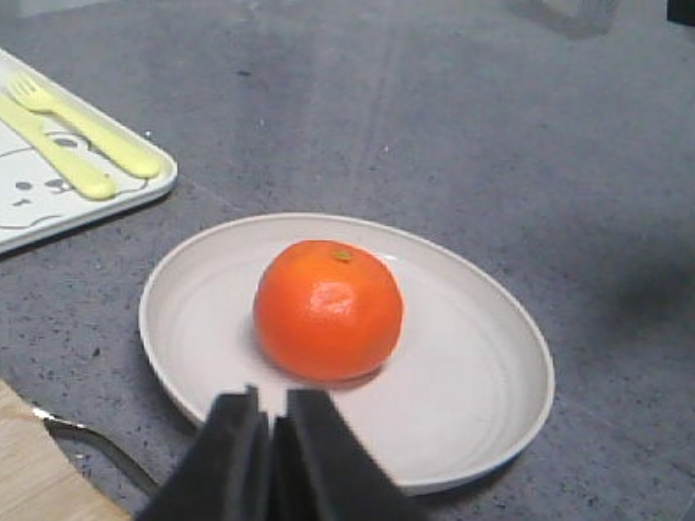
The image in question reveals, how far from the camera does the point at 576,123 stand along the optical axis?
2.479ft

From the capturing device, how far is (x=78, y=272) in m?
0.46

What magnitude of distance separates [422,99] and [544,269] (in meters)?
0.25

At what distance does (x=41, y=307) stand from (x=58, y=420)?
0.283 feet

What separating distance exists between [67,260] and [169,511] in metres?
0.40

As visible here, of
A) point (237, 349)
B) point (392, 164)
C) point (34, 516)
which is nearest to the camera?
point (34, 516)

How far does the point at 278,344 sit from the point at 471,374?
4.14 inches

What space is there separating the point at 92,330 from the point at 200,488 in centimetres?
34.9

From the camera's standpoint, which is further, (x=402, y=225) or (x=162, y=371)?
(x=402, y=225)

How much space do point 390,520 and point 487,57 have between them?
0.82 metres

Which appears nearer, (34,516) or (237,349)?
(34,516)

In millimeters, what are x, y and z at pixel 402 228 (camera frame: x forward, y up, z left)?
(560, 20, -35)

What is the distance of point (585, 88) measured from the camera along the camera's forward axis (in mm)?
835

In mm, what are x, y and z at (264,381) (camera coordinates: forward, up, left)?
(414, -59, 40)

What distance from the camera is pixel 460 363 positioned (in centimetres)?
45.0

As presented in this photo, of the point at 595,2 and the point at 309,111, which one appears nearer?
the point at 309,111

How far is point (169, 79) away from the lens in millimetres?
692

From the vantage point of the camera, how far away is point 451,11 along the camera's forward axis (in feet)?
3.21

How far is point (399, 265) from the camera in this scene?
499mm

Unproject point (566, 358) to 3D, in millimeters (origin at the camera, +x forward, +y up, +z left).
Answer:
(477, -53, -116)

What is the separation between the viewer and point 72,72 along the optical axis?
67.0 cm

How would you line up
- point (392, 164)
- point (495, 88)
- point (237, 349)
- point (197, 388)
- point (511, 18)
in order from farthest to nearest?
1. point (511, 18)
2. point (495, 88)
3. point (392, 164)
4. point (237, 349)
5. point (197, 388)

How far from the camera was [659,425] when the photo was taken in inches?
17.52
